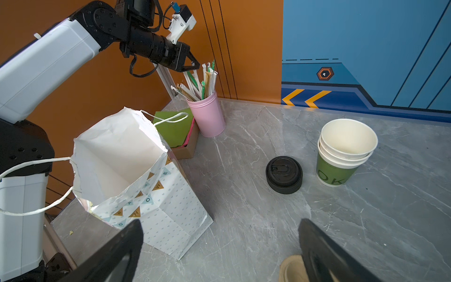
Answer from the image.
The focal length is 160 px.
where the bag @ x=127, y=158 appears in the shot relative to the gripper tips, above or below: above
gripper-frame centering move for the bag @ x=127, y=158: left 23.3 cm, down 14.3 cm
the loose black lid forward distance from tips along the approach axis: 24.8 cm
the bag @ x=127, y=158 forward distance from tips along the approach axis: 27.8 cm
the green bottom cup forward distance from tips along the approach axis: 20.4 cm
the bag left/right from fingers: left 23.3 cm
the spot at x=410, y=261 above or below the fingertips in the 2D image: below
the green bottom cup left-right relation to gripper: right
